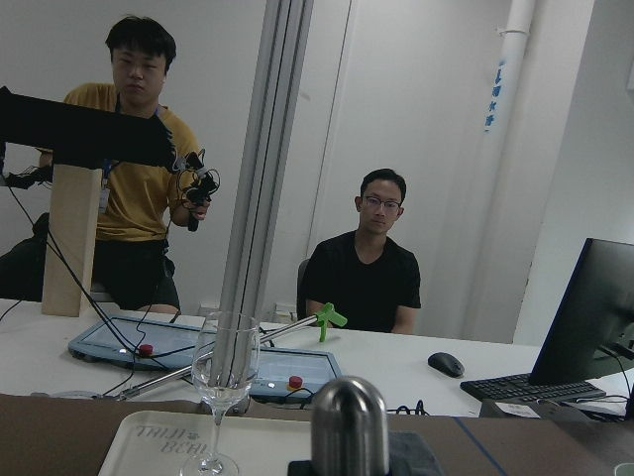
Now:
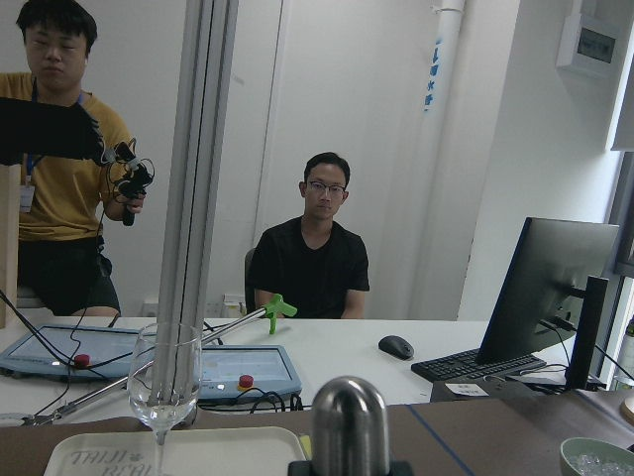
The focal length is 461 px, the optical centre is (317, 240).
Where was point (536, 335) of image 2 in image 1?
[594, 361]
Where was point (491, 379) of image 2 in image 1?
[545, 403]
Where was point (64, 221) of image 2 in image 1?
[135, 223]
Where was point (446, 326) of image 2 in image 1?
[499, 349]
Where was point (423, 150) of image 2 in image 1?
[483, 169]
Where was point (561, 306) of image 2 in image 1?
[623, 333]
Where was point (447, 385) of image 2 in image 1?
[496, 404]
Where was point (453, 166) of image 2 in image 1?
[513, 186]
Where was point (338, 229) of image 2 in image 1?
[391, 245]
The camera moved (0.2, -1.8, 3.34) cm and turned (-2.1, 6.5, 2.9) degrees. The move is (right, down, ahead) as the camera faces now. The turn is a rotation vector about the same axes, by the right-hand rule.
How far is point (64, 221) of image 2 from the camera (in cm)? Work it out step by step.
Same point in image 1: (135, 223)
Lens distortion: small
Without the rotation = (135, 223) rotated by (2.1, -6.5, -2.9) degrees = (70, 216)
Disparity in x = 70 - 64 = 6 px, too small to triangulate
Depth ≈ 156.1 cm
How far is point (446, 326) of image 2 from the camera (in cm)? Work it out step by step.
Same point in image 1: (499, 349)
Lens distortion: small
Without the rotation = (499, 349) rotated by (2.1, -6.5, -2.9) degrees = (444, 320)
Disparity in y = 320 - 326 = -6 px, too small to triangulate
Depth ≈ 161.8 cm
